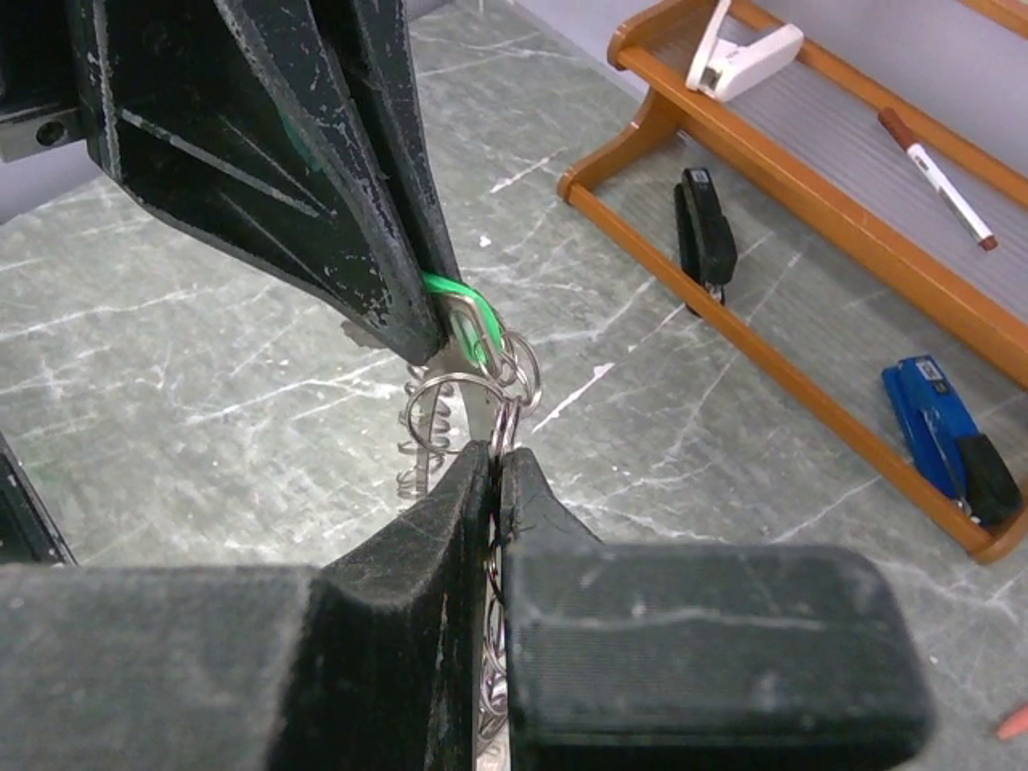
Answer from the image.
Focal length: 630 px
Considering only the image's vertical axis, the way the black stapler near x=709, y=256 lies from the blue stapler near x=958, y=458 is up.
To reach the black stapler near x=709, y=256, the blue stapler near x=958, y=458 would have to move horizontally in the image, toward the left.
